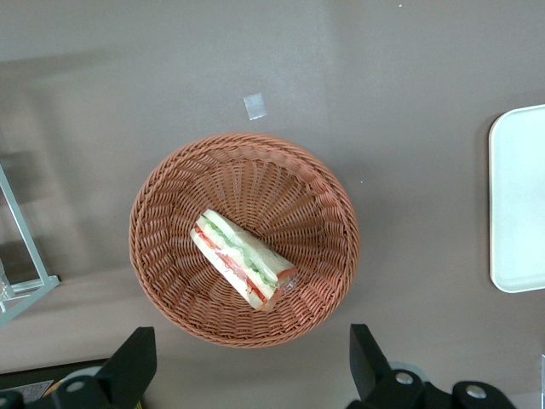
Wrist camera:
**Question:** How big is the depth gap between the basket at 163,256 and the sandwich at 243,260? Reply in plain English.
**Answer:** Depth difference is 8.1 cm.

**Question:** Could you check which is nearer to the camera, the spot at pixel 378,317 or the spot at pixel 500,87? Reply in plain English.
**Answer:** Going with the spot at pixel 500,87.

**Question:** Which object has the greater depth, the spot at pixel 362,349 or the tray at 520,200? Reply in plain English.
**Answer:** The tray at 520,200 is the farther one.

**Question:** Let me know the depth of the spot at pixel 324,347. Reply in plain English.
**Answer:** 52.8 cm.

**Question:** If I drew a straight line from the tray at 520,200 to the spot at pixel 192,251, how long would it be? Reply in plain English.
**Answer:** Roughly 46.8 cm in a straight line.

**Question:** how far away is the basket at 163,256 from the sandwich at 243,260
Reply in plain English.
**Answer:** That's roughly 14.8 cm.

